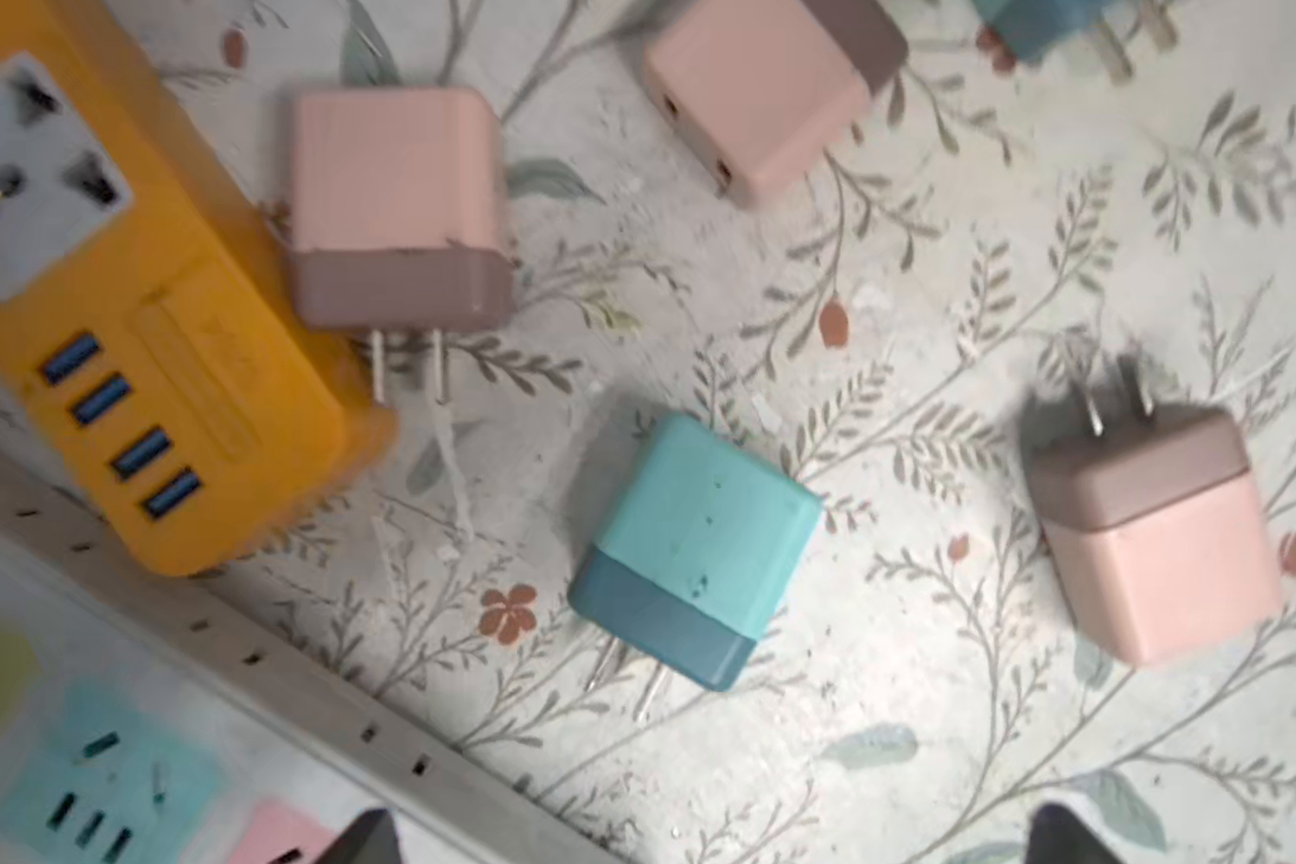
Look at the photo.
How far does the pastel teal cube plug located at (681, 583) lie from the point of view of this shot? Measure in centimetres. approx. 17.0cm
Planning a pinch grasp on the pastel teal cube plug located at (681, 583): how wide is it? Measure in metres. approx. 0.040m
